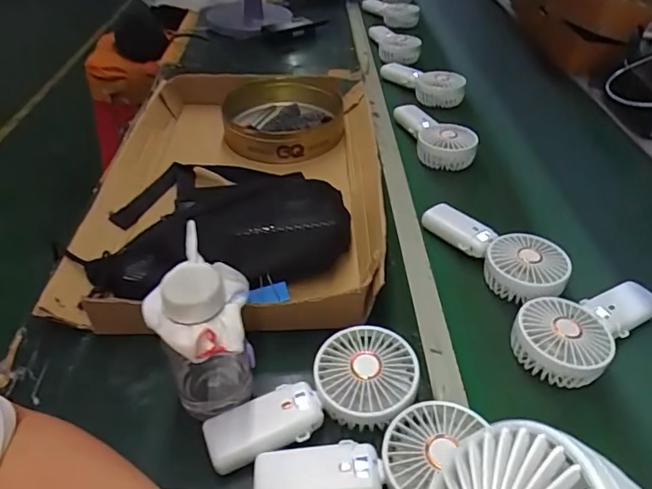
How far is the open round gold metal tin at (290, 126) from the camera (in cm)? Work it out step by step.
Opposite edges: (222, 120), (344, 120)
Actual size ≈ 19.4 cm
Size in pixels = 344 - 222 = 122 px
Focal length ≈ 490 px
Depth = focal length * actual size / size in pixels = 490 * 19.4 / 122 = 77.9 cm
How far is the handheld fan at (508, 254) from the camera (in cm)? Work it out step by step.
Opposite edges: (420, 220), (571, 273)
Actual size ≈ 19.3 cm
Size in pixels = sqrt((571 - 420)^2 + (273 - 220)^2) = 160 px
Depth = focal length * actual size / size in pixels = 490 * 19.3 / 160 = 59.1 cm
